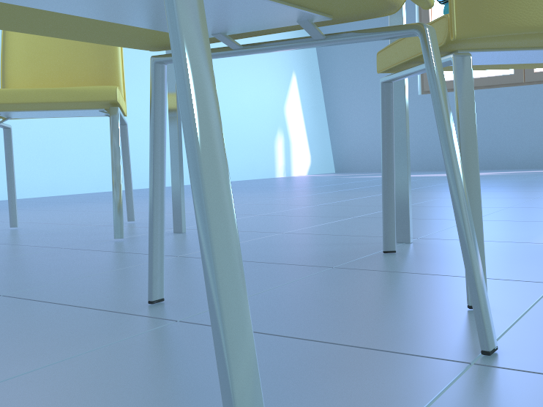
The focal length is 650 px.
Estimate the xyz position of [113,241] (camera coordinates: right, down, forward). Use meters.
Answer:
(-0.38, 0.09, 1.60)

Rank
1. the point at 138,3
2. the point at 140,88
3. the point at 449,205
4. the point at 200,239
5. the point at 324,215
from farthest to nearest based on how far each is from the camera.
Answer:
1. the point at 140,88
2. the point at 449,205
3. the point at 324,215
4. the point at 138,3
5. the point at 200,239

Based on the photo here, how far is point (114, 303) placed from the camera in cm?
90

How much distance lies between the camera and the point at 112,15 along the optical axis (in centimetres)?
61

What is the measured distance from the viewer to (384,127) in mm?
1191

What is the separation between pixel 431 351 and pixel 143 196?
3034 millimetres

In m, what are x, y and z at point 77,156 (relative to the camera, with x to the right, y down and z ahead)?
(-1.22, -0.30, 4.11)

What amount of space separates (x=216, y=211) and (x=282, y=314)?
484 mm

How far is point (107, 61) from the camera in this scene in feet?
6.37

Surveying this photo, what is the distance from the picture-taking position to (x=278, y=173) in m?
5.80

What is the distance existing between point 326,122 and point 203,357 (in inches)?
238

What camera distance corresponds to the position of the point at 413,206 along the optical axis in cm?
223

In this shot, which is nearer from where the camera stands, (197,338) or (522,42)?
(197,338)

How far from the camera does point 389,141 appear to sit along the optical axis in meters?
1.19

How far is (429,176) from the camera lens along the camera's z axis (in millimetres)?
4683

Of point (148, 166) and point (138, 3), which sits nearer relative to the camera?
point (138, 3)

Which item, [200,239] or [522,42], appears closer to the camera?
[200,239]

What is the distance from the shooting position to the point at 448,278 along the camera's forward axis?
3.19ft

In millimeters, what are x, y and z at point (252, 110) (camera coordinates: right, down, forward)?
(-159, -797, 5514)

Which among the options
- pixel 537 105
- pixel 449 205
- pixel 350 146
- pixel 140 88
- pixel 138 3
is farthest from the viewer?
pixel 350 146

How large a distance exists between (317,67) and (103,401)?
624 cm

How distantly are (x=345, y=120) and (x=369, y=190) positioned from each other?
10.8ft

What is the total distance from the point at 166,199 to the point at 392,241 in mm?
2109
